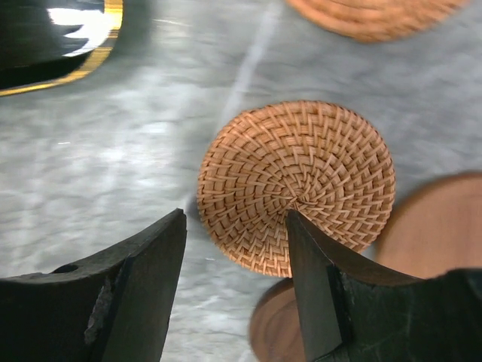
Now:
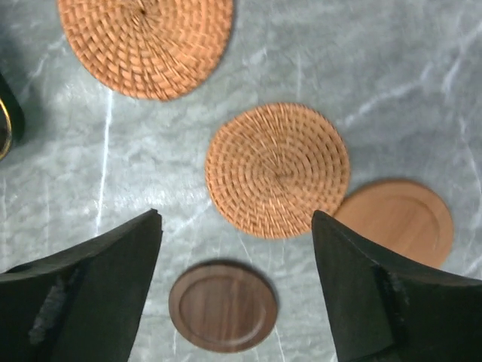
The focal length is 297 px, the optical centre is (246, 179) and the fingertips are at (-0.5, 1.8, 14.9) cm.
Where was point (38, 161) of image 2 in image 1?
[118, 96]
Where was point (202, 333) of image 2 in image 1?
[283, 357]
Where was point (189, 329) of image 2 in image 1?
[270, 352]
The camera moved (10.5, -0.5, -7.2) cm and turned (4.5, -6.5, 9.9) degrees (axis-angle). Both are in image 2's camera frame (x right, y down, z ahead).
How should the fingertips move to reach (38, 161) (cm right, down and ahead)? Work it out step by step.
In image 1: (118, 96)
Lens distortion: small
Without the rotation = (118, 96) rotated by (-4.5, 6.5, -9.9) degrees = (148, 142)
Parallax in x = 148 - 38 = 110 px
Pixels from centre = 148 - 246 = -98 px
Depth = (focal length × move right - pixels from centre × move ahead) / parallax = (297 × 10.5 - (-98) × (-7.2)) / 110 = (3118.5 - 705.6) / 110 = 2412.9 / 110 = 21.9 cm
Right of the camera ≈ -15.6 cm
Down from the camera ≈ -1.3 cm
From the fingertips = (right, down, depth) - fingertips = (-15.6, -1.3, 21.9) - (-0.5, 1.8, 14.9) = (-15.1, -3.1, 7.0) cm
Between the fingers? no
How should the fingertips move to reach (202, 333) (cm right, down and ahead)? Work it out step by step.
In image 1: (283, 357)
Lens distortion: small
Without the rotation = (283, 357) rotated by (-4.5, 6.5, -9.9) degrees = (356, 383)
Parallax in x = 356 - 202 = 154 px
Pixels from centre = 356 - 246 = 110 px
Depth = (focal length × move right - pixels from centre × move ahead) / parallax = (297 × 10.5 - 110 × (-7.2)) / 154 = (3118.5 - (-792)) / 154 = 3910.5 / 154 = 25.4 cm
Right of the camera = (x - centre x) × depth / focal length = (202 - 246) × 25.4 / 297 = -3.8 cm
Down from the camera = (y - centre y) × depth / focal length = (333 - 179) × 25.4 / 297 = 13.2 cm
From the fingertips = (right, down, depth) - fingertips = (-3.8, 13.2, 25.4) - (-0.5, 1.8, 14.9) = (-3.3, 11.4, 10.5) cm
Between the fingers? no
